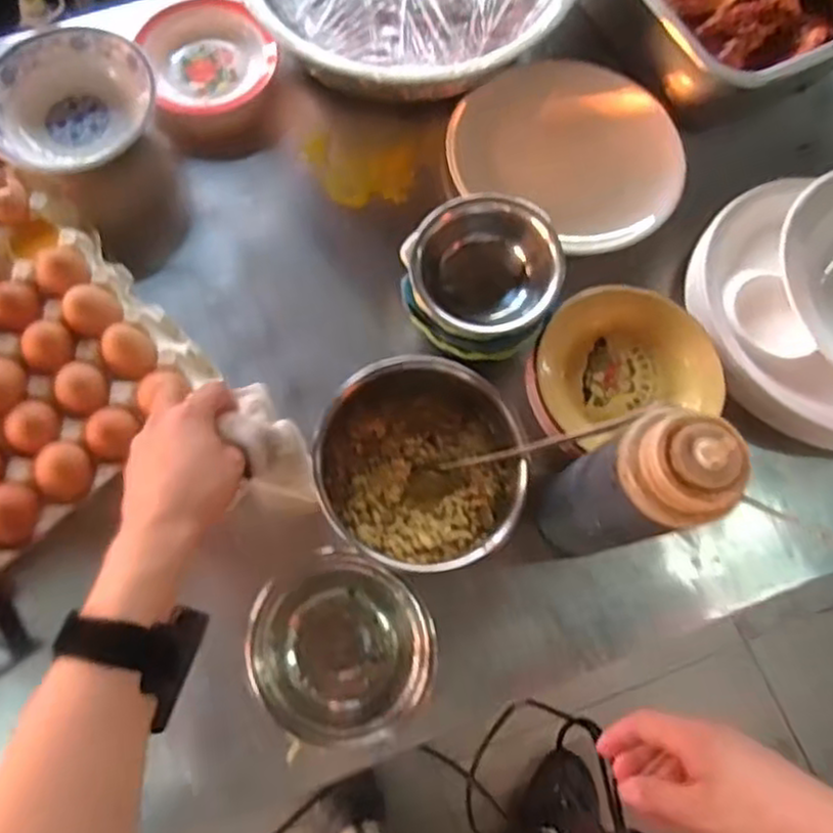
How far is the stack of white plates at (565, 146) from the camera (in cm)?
74.9
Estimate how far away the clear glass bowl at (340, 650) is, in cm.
55.7
